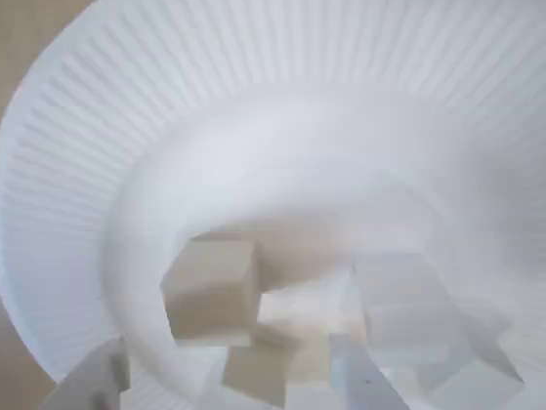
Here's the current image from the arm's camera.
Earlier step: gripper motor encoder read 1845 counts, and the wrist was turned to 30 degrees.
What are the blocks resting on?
A white plate with a ridged rim

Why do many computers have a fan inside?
The fan moves air to keep the parts from getting too hot.

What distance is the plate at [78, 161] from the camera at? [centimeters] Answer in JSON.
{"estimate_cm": 9.3}

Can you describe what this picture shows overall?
Several pale, cube-like blocks sit together in a white plate with a ridged rim. Blurry gripper tips show at the bottom edge, and a brownish surface is visible at the left. The whole picture is rather soft and blurry.

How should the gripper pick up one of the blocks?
Gently, by two opposite sides

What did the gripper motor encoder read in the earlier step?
1845 counts

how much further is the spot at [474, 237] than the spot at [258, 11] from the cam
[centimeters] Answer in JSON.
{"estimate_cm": 2.6}

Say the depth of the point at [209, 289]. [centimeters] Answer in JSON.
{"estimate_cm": 8.3}

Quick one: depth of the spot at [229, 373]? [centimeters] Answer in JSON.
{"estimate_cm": 10.1}

